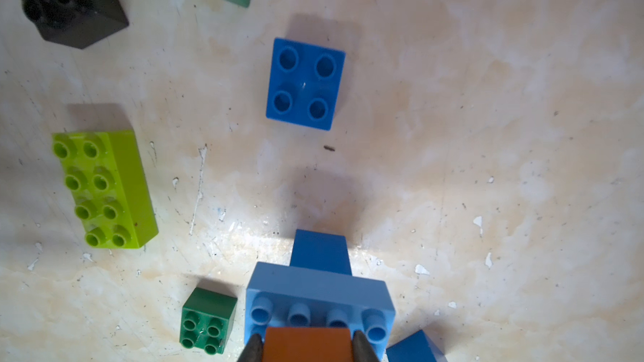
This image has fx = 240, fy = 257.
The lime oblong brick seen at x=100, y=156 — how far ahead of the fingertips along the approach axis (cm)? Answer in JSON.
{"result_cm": 5.8}
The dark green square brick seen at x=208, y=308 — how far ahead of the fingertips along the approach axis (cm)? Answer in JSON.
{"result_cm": 5.5}
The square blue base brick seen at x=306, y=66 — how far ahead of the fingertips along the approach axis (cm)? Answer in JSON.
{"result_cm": 6.0}
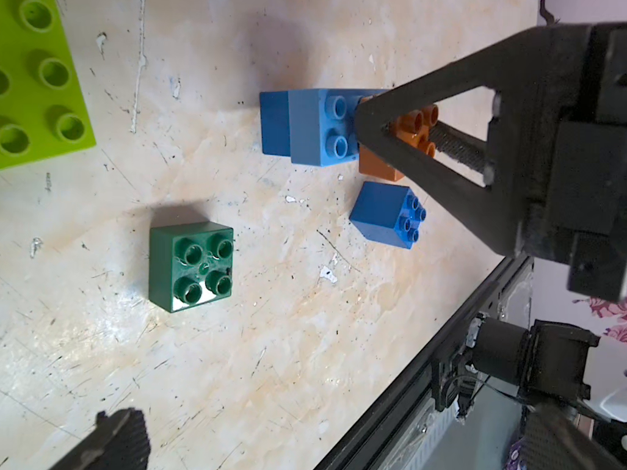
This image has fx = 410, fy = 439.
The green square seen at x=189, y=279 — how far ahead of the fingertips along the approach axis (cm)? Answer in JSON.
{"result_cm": 8.2}
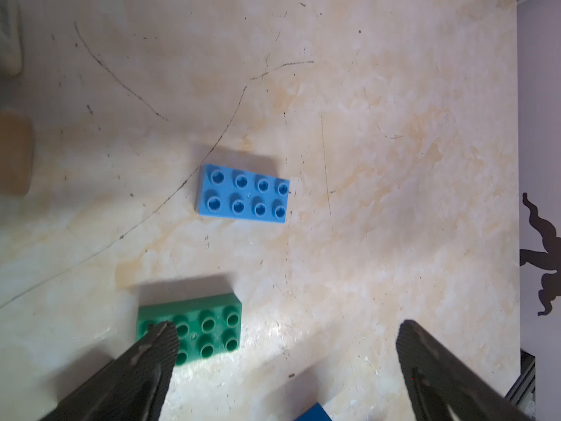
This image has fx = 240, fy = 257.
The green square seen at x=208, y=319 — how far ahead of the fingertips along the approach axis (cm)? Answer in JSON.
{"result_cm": 4.0}
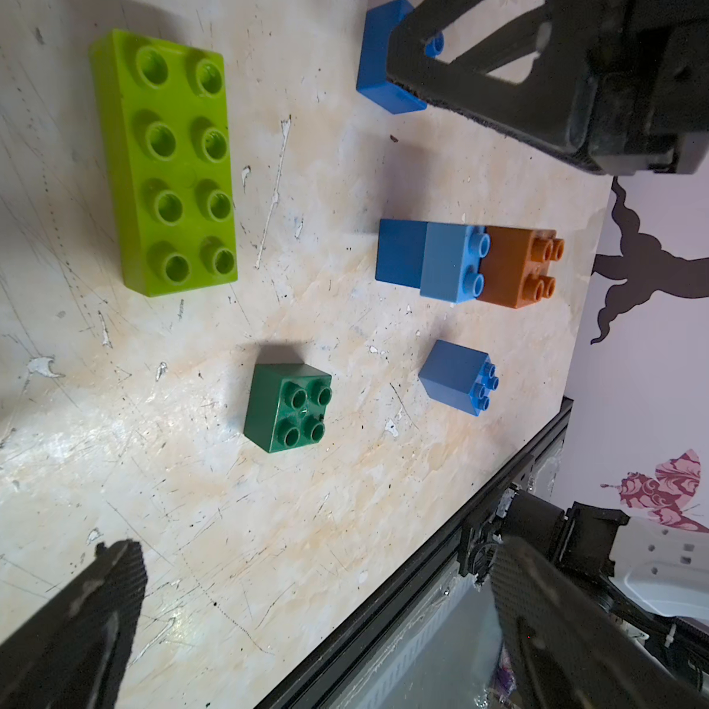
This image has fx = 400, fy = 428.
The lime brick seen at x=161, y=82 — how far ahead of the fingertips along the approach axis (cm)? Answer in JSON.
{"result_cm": 5.9}
